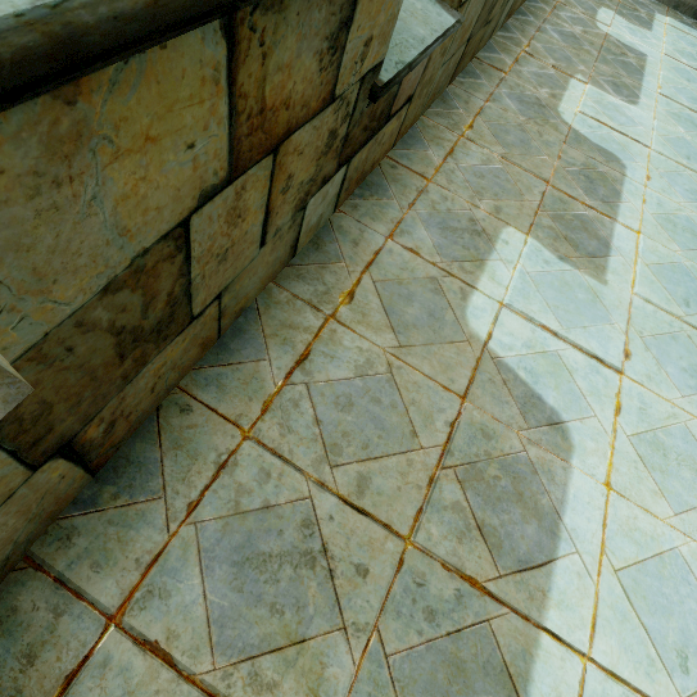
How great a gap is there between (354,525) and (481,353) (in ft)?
4.71

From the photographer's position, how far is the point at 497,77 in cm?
503

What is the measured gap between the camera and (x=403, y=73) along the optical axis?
2.45 metres

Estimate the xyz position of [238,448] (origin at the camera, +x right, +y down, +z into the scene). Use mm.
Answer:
(-570, 507, 2095)

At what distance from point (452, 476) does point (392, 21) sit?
2.40 metres

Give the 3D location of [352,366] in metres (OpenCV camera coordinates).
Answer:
(0.02, 0.10, 2.53)

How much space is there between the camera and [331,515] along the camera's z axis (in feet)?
6.80

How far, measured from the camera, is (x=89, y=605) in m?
1.67

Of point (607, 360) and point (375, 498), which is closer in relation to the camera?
point (375, 498)

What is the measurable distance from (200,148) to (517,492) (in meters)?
2.33

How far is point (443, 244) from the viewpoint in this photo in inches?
129

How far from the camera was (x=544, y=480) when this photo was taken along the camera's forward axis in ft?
8.19

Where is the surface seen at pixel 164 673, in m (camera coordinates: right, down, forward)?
(-0.72, 1.26, 1.63)

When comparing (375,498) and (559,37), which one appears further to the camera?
(559,37)

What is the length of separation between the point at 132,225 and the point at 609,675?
283 cm

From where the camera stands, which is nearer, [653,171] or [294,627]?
[294,627]

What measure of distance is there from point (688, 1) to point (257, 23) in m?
12.2

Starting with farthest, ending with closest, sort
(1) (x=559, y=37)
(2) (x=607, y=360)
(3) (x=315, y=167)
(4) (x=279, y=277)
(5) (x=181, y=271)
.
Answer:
(1) (x=559, y=37) → (2) (x=607, y=360) → (4) (x=279, y=277) → (3) (x=315, y=167) → (5) (x=181, y=271)

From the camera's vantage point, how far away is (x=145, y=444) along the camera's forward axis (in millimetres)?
1982

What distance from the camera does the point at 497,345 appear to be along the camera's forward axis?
2933mm

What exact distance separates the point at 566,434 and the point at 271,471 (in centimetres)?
189

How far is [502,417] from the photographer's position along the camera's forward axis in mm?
2657

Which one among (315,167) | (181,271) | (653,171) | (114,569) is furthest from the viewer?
(653,171)
